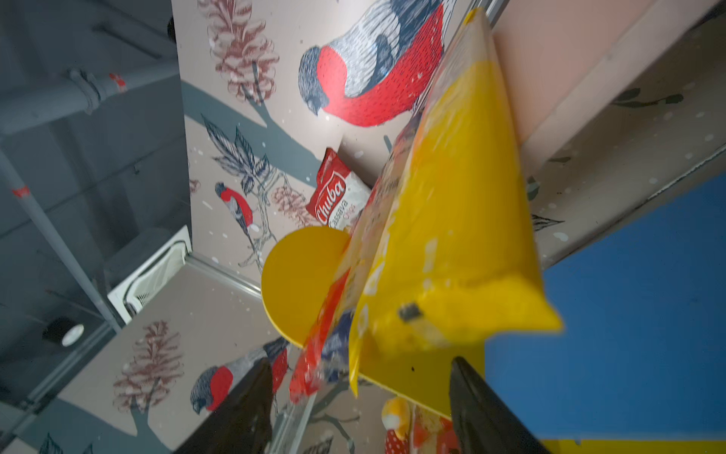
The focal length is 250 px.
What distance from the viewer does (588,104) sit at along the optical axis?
84 millimetres

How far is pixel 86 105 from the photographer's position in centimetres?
147.2

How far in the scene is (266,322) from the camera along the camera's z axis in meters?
0.954

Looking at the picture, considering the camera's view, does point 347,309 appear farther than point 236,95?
No

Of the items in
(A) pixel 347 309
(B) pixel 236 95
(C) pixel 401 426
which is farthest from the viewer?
(C) pixel 401 426

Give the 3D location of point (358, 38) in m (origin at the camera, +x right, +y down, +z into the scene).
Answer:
(-0.006, -0.302, 0.446)

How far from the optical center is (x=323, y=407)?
86.3 cm

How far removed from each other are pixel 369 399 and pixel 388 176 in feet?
3.042

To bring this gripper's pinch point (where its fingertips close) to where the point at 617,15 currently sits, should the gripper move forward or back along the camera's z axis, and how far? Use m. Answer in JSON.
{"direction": "back", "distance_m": 0.017}

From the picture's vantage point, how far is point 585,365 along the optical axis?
0.287 m

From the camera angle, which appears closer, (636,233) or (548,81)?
(548,81)

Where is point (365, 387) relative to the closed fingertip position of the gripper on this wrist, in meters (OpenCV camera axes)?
(0.014, 0.522, 0.852)

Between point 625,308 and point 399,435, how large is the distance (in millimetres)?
704

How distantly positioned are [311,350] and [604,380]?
30.5 centimetres

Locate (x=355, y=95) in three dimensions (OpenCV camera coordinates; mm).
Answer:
(-13, -237, 507)

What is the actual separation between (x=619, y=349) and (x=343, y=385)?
0.858 m

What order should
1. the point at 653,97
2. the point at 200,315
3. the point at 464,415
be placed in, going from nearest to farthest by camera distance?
the point at 464,415 → the point at 653,97 → the point at 200,315

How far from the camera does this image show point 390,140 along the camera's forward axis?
54.2 centimetres

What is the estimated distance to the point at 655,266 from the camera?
266 millimetres

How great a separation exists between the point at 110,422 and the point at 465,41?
1.068 meters

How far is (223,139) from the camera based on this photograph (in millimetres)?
657

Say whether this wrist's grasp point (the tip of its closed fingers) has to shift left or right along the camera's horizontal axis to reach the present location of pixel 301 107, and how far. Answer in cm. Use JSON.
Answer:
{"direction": "left", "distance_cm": 13.0}

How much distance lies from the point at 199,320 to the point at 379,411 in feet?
2.295

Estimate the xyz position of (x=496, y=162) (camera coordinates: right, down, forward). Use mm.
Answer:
(46, -20, 87)

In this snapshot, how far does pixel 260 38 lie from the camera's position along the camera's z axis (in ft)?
1.613

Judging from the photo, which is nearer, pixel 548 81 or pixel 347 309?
pixel 548 81

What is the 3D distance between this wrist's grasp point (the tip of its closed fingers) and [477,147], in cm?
8.9
